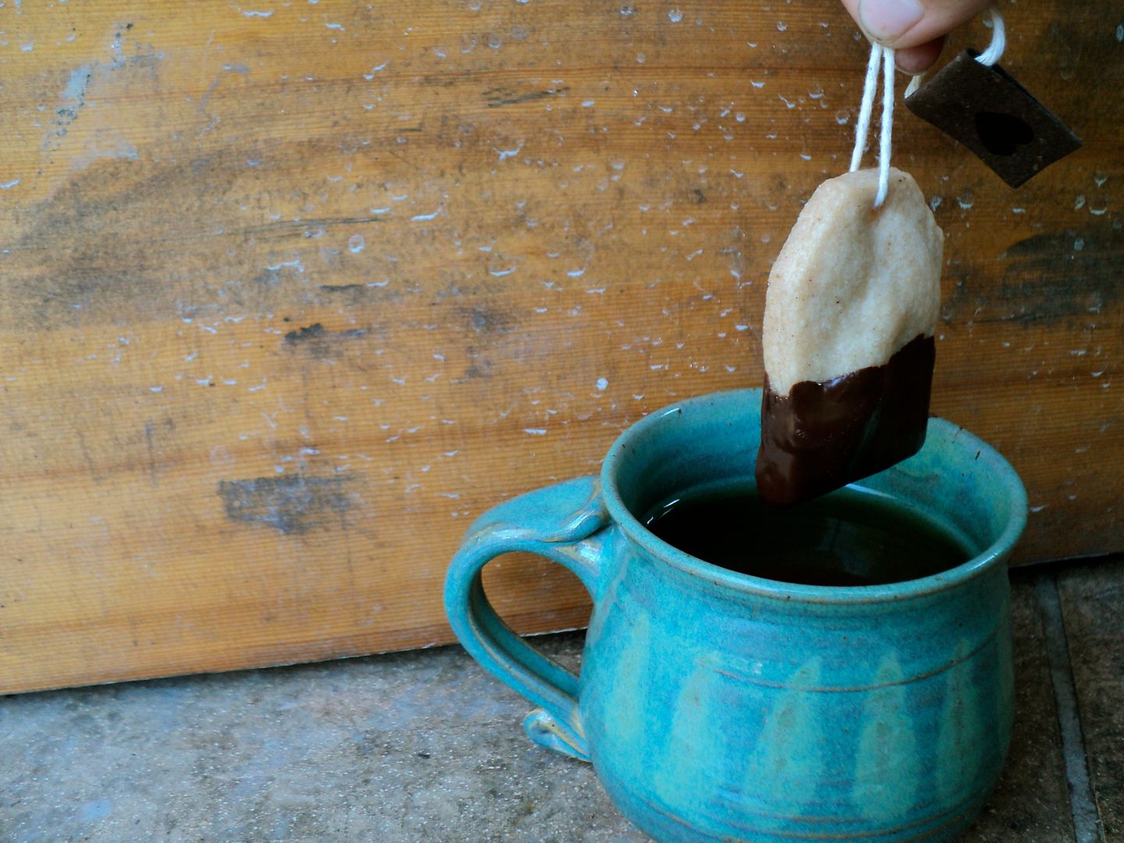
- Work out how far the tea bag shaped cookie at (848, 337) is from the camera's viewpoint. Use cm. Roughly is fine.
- approximately 31 cm
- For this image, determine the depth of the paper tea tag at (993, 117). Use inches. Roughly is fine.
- approximately 12 in
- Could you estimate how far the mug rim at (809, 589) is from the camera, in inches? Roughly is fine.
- approximately 12 in
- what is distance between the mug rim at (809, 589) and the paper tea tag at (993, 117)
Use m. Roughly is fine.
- approximately 0.10 m
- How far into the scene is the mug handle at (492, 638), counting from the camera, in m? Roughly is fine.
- approximately 0.36 m
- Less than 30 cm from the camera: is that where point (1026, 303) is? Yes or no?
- no
